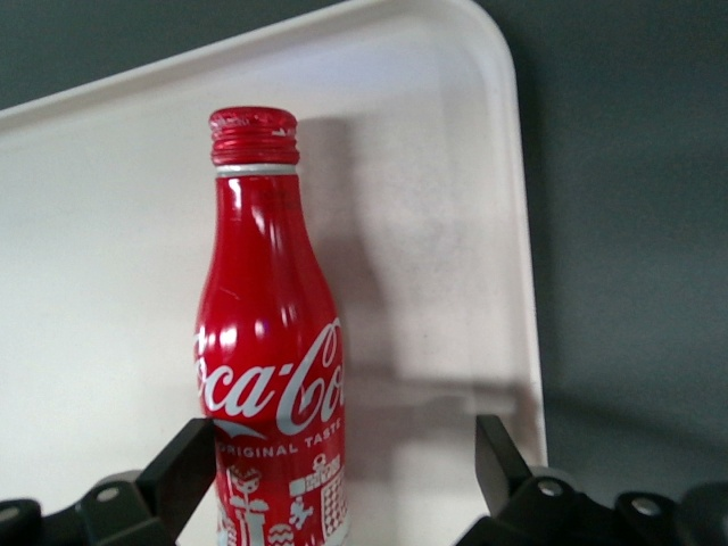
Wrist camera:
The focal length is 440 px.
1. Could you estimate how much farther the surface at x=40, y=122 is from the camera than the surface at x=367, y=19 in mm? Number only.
56
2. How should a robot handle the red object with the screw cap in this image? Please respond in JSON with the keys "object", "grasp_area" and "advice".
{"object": "red Coca-Cola bottle", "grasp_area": "the main body, below the narrow neck", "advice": "Close the jaws evenly on both sides with moderate force, avoid pulling on the cap, and keep the bottle upright when lifting in case it contains liquid."}
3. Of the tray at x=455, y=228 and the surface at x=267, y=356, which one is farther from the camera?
tray at x=455, y=228
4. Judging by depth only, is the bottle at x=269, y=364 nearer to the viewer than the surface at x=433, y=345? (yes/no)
Yes.
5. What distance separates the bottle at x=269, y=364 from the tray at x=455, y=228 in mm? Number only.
82
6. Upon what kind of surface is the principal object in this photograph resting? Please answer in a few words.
A white tray with rounded corners
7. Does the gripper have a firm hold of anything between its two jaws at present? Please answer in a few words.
No, the jaws are open
